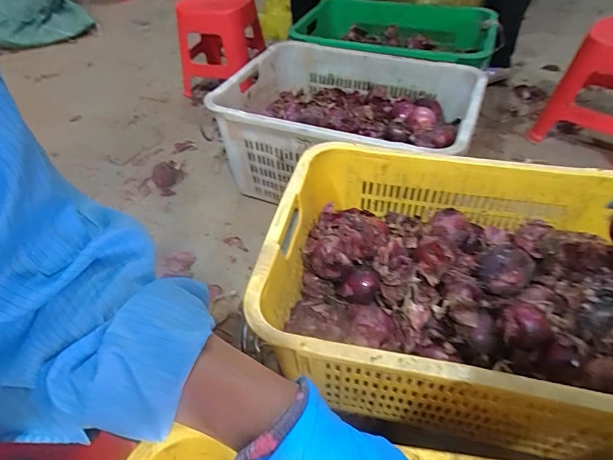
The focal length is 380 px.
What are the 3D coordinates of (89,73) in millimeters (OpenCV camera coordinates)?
(-1003, -727, 1780)

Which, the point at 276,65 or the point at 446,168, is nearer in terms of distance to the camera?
the point at 446,168

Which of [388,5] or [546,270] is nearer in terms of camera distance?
[546,270]

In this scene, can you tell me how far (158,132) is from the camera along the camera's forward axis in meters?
1.332

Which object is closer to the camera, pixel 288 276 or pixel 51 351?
pixel 51 351

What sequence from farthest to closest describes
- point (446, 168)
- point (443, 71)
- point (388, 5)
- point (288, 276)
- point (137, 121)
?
point (137, 121) > point (388, 5) > point (443, 71) > point (446, 168) > point (288, 276)

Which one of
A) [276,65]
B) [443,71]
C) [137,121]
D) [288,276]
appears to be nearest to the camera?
[288,276]

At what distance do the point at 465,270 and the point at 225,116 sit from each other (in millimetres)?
593

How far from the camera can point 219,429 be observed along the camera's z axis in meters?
0.206

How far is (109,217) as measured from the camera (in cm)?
29.3

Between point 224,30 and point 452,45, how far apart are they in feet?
2.593

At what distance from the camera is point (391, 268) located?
67.8 cm

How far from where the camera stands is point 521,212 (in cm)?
73.9

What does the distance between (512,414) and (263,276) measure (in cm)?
38.7

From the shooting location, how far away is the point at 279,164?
0.924 meters

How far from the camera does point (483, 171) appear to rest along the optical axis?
0.685 meters

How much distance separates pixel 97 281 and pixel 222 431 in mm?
124

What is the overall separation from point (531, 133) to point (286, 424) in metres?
1.381

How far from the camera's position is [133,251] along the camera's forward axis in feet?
0.881

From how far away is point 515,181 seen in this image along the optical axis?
27.04 inches

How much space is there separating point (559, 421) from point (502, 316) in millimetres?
146

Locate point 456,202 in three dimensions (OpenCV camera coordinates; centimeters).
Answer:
(29.3, -5.4, 75.0)

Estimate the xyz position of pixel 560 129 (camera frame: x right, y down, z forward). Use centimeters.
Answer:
(80.8, -32.0, 122.4)
